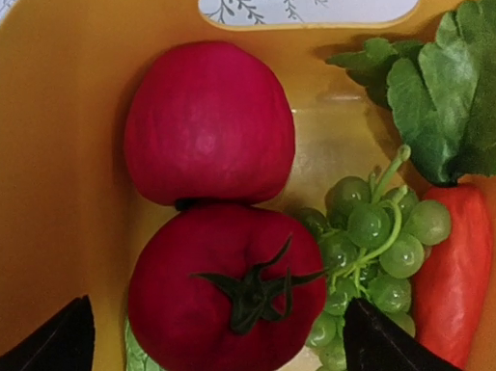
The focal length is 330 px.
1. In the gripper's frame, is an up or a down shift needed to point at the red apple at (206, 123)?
up
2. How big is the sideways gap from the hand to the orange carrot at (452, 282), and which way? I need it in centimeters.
10.4 cm right
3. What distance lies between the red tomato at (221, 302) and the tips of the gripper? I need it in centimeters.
0.7 cm
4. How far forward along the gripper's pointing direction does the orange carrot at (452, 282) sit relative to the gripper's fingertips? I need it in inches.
0.6 in
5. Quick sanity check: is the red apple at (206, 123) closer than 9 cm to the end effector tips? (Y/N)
Y
